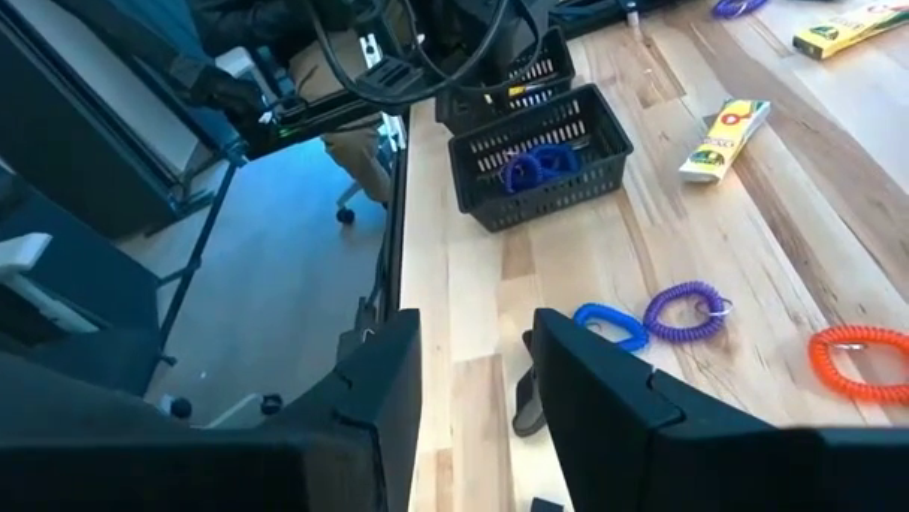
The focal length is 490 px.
From the camera's view, which way should the gripper move to reach the purple coil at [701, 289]: left or right? right
If the picture were flipped upside down, would the yellow packet at [740, 117] be below the purple coil? yes
To slide the purple coil toward the centre of the photo, which side of it should you push on, left or right? right
